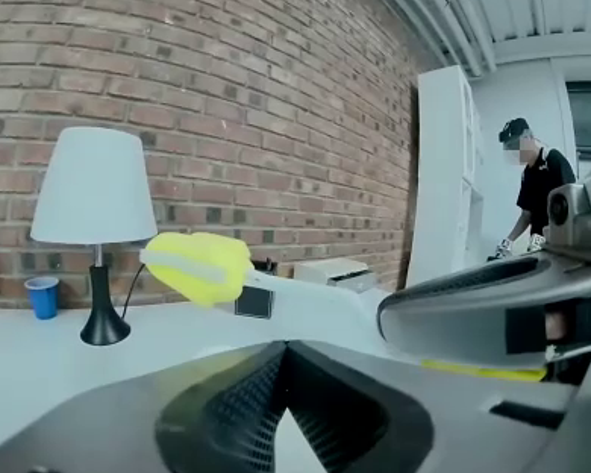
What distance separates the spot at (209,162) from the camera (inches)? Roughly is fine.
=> 22 in
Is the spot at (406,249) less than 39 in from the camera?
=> No
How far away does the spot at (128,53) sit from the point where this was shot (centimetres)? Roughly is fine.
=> 37 cm
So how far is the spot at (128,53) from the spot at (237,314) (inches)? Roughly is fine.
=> 27 in
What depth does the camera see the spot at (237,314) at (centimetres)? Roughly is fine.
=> 51 cm
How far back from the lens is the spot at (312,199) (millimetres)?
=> 798 mm
